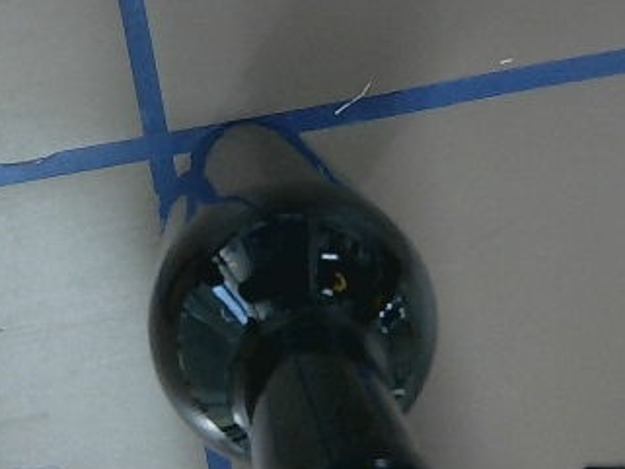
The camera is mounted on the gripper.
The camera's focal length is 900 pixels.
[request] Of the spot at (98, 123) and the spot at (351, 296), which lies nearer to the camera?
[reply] the spot at (351, 296)
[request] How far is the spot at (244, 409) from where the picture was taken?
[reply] about 0.19 m
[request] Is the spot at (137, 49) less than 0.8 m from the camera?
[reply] yes
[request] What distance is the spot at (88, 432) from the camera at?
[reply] about 0.39 m
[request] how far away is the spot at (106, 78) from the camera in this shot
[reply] about 0.35 m
